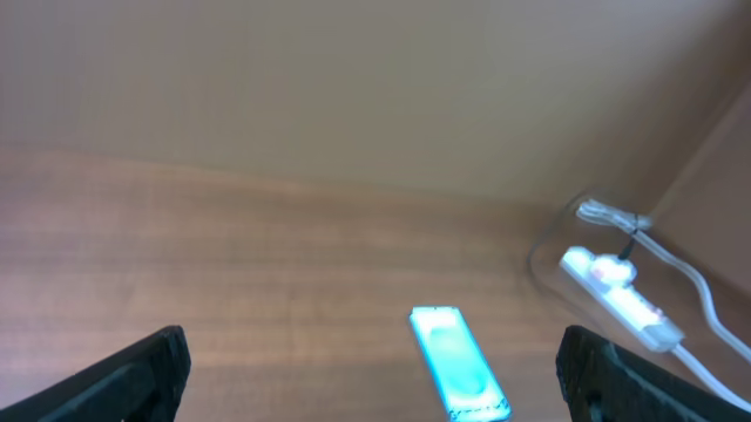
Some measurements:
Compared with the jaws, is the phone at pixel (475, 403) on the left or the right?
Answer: Right.
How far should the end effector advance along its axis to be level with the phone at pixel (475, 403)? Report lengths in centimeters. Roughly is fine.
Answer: About 18 centimeters.
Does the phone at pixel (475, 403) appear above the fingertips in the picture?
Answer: No.
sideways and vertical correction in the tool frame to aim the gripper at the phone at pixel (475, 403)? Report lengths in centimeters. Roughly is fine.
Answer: Right: 10 centimeters; down: 27 centimeters.
